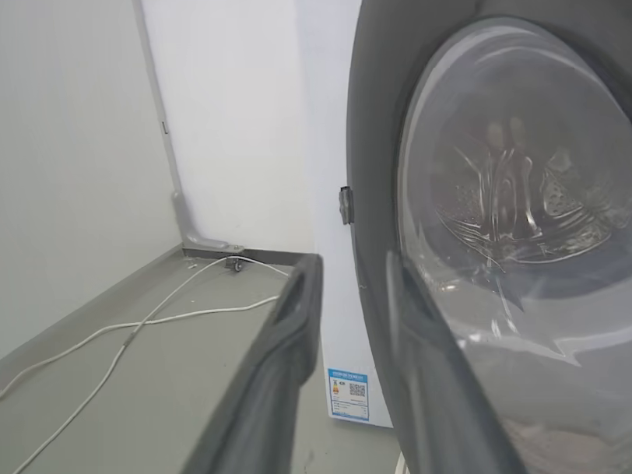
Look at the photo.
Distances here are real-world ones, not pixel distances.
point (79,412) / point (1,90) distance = 67.6 cm
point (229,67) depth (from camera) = 110.7 cm
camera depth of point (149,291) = 126.5 cm
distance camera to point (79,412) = 83.3 cm
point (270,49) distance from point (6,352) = 94.4 cm
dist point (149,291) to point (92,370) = 34.2 cm
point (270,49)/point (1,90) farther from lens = Point (270,49)
